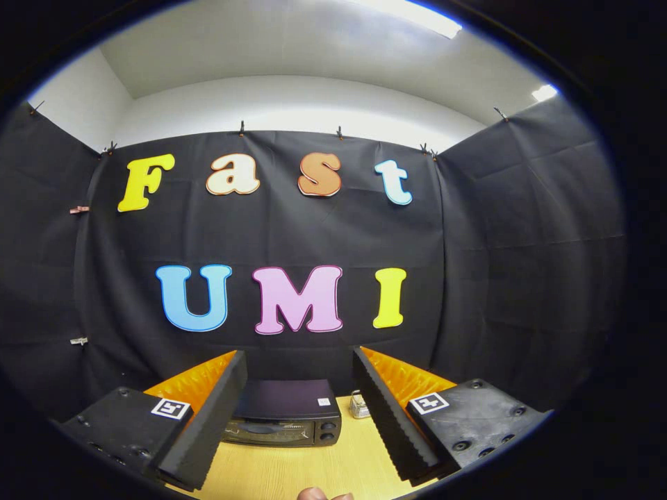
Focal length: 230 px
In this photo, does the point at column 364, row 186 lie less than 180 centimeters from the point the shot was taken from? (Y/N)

Y

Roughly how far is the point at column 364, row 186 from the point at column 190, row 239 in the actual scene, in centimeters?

77.5 centimeters

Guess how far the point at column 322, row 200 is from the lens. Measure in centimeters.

92.3 centimeters

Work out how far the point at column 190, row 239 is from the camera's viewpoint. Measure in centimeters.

75.9 centimeters

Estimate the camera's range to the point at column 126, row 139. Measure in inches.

30.3 inches

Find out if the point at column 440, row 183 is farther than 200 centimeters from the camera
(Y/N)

N

